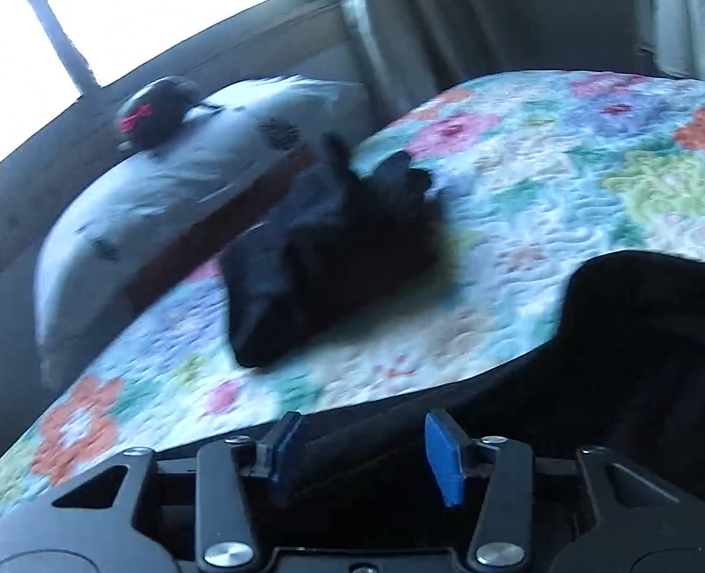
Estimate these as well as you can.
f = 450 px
Between pixel [704, 24] and pixel [638, 180], what's closest to the camera? Return JSON.
=> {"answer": "pixel [638, 180]"}
whats closer to the camera pixel [605, 192] or pixel [294, 63]
Return JSON.
=> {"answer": "pixel [605, 192]"}
distance camera pixel [592, 480]
Use cm. Roughly is fine. Return JSON.
=> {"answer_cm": 7}
Judging from the image, how far is pixel [296, 277] from pixel [592, 480] in cm? Roughly is fine. Return JSON.
=> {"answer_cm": 36}
